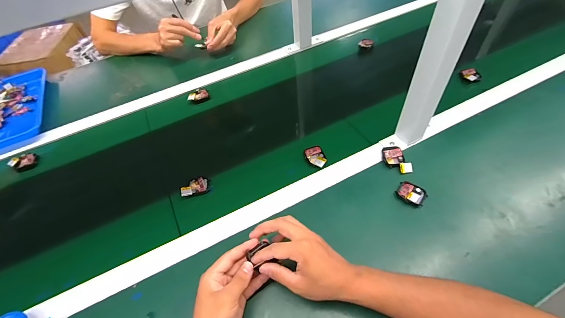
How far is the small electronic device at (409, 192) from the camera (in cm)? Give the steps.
Opposite edges: (398, 187), (424, 200)
Physical size ≈ 5.2 cm
Size in pixels = √((424 - 398)² + (200 - 187)²) = 29 px
Focal length ≈ 280 px
Depth = focal length · physical size / size in pixels = 280 · 5.2 / 29 = 50.2 cm
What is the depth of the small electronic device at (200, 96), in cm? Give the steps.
Opposite edges: (187, 100), (208, 92)
Physical size ≈ 5.9 cm
Size in pixels = √((208 - 187)² + (100 - 92)²) = 22 px
Depth = focal length · physical size / size in pixels = 280 · 5.9 / 22 = 75.1 cm
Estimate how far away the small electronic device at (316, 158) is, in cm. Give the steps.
Opposite edges: (310, 147), (321, 168)
Physical size ≈ 4.8 cm
Size in pixels = √((321 - 310)² + (168 - 147)²) = 24 px
Depth = focal length · physical size / size in pixels = 280 · 4.8 / 24 = 56.0 cm
